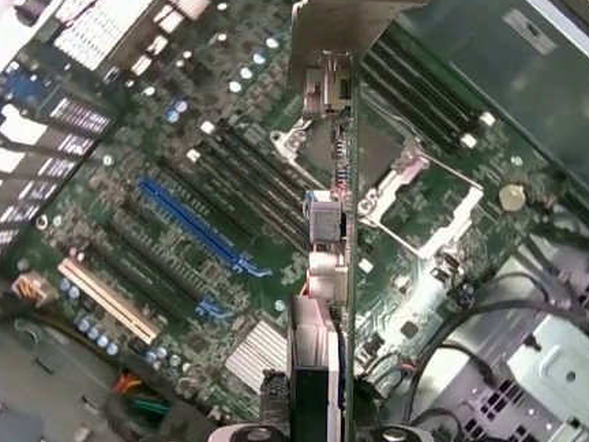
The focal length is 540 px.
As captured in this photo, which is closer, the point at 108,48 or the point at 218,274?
the point at 108,48

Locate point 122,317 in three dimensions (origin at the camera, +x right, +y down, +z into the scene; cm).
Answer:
(-12.3, 6.9, 38.2)

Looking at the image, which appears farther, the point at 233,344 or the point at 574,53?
the point at 233,344

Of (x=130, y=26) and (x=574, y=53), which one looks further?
(x=130, y=26)

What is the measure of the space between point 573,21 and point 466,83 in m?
0.14

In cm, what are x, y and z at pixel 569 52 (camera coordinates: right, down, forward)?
(13.2, -8.1, 25.9)

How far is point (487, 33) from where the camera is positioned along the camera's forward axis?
0.31m

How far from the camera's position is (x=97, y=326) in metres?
0.39

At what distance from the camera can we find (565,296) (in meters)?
0.41

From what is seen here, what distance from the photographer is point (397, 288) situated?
15.69 inches

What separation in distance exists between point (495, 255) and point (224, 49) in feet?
0.82

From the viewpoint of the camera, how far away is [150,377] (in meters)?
0.38

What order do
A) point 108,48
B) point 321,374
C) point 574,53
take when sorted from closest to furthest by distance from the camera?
1. point 321,374
2. point 574,53
3. point 108,48

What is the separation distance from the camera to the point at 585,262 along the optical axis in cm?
41.6

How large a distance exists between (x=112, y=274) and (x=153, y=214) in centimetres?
5.4

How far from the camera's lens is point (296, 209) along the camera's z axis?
1.291 ft

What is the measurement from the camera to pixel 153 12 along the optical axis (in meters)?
0.36

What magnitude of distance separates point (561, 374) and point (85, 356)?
0.32m

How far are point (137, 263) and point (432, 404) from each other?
250 mm

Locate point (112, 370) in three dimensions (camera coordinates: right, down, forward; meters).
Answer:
(-0.134, 0.110, 0.392)

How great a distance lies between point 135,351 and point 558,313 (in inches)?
11.38

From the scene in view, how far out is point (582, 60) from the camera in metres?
0.26

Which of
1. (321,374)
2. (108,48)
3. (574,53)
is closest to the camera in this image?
(321,374)
